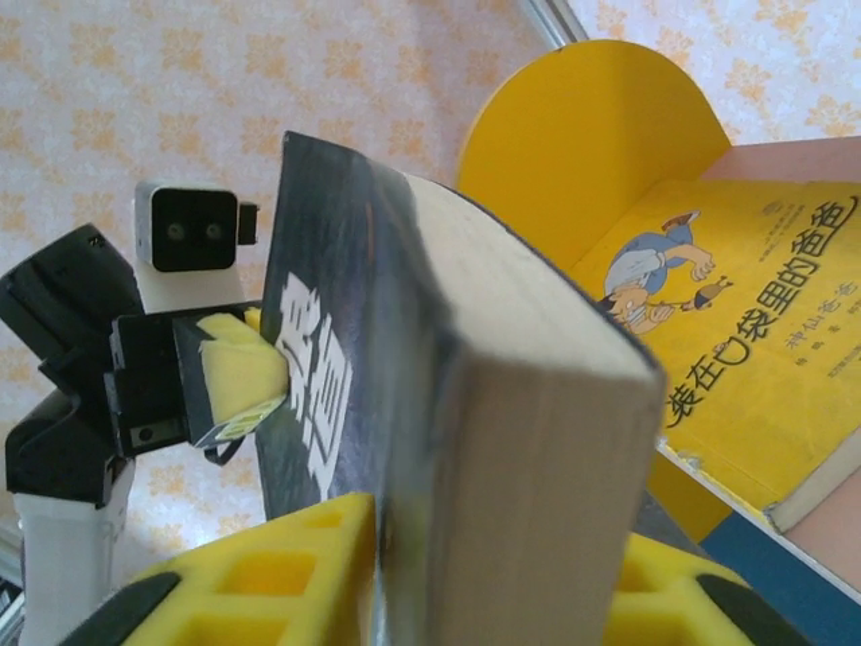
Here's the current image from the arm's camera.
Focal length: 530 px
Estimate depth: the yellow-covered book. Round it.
The camera is separated from the yellow-covered book by 10 inches.

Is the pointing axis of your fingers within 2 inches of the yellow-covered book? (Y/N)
N

